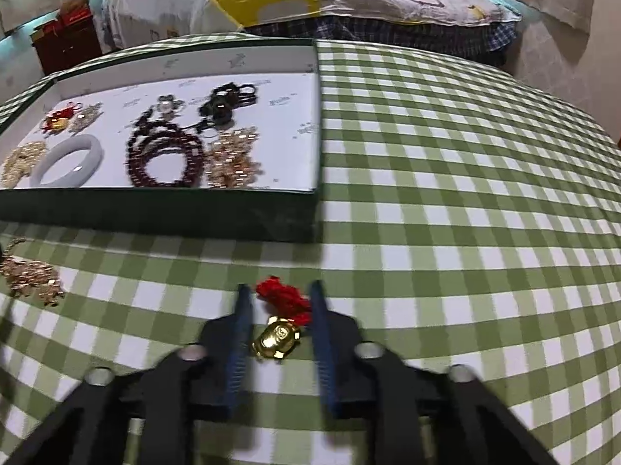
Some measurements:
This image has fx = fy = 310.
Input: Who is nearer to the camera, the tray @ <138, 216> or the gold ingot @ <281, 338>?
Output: The gold ingot is closer.
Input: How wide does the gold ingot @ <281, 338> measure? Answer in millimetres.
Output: The gold ingot @ <281, 338>: about 14mm.
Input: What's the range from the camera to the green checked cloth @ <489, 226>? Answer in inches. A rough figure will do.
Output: 6in from the camera.
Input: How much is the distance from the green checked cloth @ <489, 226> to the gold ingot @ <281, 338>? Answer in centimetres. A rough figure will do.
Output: That's roughly 13cm.
